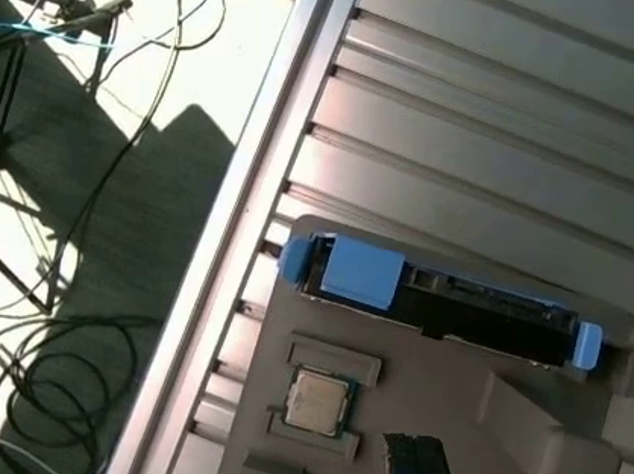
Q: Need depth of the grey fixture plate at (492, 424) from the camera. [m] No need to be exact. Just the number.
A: 0.34
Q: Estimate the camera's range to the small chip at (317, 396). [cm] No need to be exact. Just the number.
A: 35
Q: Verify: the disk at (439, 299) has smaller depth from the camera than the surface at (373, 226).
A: Yep.
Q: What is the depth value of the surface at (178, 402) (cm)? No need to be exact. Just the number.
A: 38
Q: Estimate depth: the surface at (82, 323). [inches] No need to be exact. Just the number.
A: 49
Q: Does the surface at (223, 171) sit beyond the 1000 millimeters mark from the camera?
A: Yep.
